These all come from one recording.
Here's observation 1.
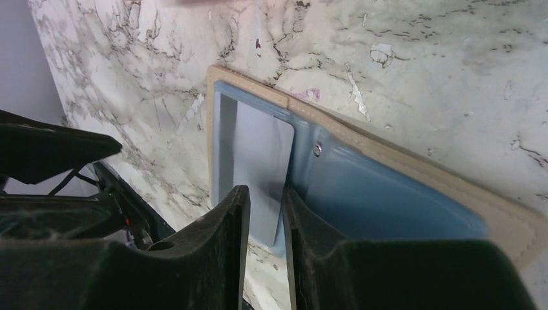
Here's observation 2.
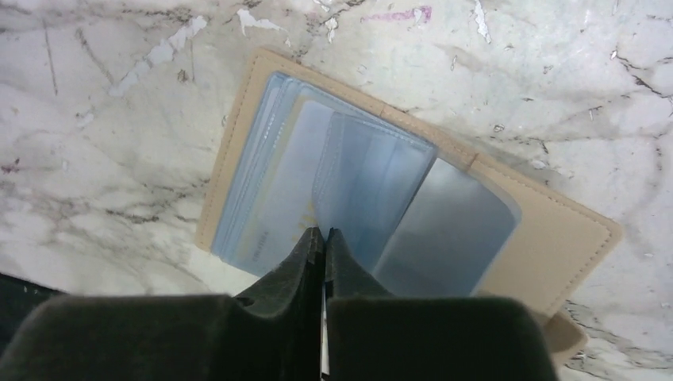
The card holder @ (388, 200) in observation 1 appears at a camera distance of 0.108m.
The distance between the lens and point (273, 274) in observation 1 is 0.195m.
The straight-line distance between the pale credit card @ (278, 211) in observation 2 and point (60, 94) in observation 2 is 0.118m.
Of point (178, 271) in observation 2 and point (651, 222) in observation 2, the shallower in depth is point (651, 222) in observation 2.
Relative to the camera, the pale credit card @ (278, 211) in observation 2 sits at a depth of 0.160m.
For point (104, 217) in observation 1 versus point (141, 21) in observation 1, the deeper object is point (141, 21) in observation 1.
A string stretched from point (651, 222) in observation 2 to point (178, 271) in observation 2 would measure 0.228m.
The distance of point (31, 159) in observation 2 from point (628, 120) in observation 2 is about 0.277m.
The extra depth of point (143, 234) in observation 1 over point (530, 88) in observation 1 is 0.309m.
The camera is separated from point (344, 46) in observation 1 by 0.105m.
